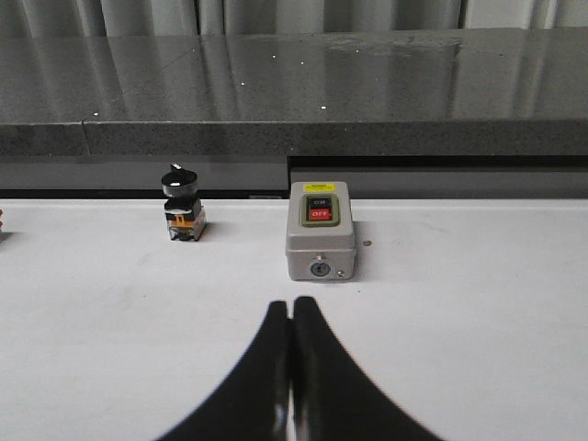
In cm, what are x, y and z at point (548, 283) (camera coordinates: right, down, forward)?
(21.3, 6.1, 37.9)

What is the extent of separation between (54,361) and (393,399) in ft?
0.779

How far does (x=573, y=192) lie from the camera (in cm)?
49.8

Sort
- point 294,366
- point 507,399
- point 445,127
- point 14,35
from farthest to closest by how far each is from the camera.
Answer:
point 14,35 → point 445,127 → point 507,399 → point 294,366

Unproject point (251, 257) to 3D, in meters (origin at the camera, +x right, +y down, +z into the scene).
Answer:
(-0.038, 0.045, 0.429)

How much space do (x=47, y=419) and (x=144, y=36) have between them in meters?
0.927

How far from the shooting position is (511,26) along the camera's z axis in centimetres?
97.9

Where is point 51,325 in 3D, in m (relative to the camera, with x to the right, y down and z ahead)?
(-0.188, 0.091, 0.359)

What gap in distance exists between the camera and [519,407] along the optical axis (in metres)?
0.279

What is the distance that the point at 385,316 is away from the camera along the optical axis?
353mm

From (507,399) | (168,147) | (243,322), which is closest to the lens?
(507,399)

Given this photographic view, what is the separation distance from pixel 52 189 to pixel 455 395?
494 millimetres

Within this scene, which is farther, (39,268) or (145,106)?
(145,106)

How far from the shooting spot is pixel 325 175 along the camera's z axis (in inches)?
20.30

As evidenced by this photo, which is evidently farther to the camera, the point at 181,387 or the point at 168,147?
the point at 168,147

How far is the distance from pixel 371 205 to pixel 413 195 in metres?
0.053

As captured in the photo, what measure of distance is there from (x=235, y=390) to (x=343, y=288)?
319mm

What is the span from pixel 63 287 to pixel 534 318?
38.8 centimetres

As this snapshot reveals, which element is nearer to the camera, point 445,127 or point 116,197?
point 445,127

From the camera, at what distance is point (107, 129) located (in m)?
0.493

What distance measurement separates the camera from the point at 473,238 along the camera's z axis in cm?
44.0

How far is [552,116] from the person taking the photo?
453 millimetres

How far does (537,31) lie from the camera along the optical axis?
0.901 m
